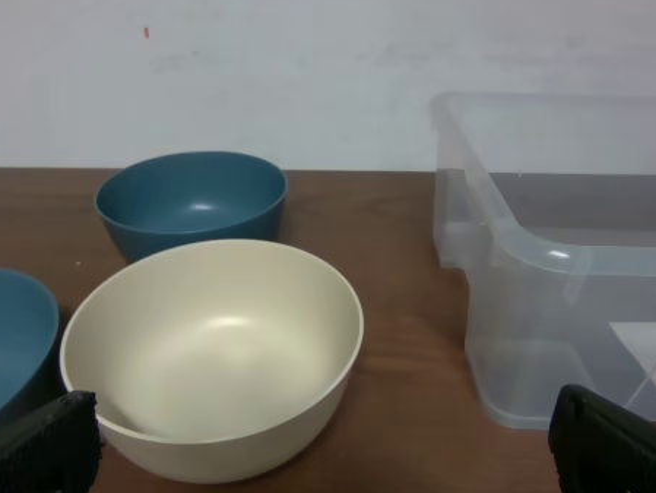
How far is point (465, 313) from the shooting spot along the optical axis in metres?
0.372

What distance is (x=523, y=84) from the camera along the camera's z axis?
0.545 m

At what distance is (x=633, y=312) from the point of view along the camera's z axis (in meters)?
0.224

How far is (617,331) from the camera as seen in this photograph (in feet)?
0.763

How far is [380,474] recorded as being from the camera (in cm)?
25.7

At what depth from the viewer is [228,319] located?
0.338m

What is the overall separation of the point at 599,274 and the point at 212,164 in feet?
1.199

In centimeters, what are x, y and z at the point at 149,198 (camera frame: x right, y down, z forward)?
(-17.3, -4.7, 45.4)

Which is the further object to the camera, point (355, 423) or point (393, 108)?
point (393, 108)

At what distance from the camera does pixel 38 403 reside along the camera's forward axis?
25.6cm

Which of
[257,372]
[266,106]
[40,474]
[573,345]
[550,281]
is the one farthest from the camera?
[266,106]

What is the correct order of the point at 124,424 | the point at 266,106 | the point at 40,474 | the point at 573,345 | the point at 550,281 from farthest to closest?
1. the point at 266,106
2. the point at 124,424
3. the point at 573,345
4. the point at 550,281
5. the point at 40,474

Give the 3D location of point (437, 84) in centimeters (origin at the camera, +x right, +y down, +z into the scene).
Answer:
(12.5, -18.6, 54.4)

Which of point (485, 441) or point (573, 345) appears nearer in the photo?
point (573, 345)

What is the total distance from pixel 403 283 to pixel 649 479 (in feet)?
1.097

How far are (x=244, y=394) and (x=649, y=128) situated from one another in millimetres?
427

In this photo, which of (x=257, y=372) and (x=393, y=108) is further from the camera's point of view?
(x=393, y=108)

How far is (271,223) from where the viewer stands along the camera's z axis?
386mm

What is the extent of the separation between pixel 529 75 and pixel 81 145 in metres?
0.545

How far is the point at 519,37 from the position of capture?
51.8 cm

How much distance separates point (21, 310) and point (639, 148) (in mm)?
538

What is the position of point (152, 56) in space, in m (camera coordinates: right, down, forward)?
(-0.199, -0.215, 0.530)

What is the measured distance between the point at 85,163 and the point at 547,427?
0.584 meters
